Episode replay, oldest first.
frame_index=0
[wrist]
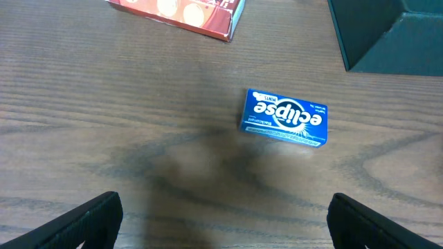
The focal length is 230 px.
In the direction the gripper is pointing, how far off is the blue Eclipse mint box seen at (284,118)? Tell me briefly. Approximately 11.0 cm.
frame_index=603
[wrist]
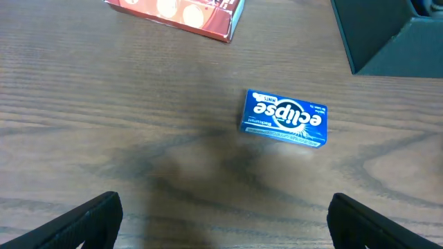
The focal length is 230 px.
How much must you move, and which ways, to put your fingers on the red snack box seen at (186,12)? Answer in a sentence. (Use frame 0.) Shift 3.7 cm left, 7.5 cm up and 18.6 cm forward.
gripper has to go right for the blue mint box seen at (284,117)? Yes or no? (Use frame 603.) yes
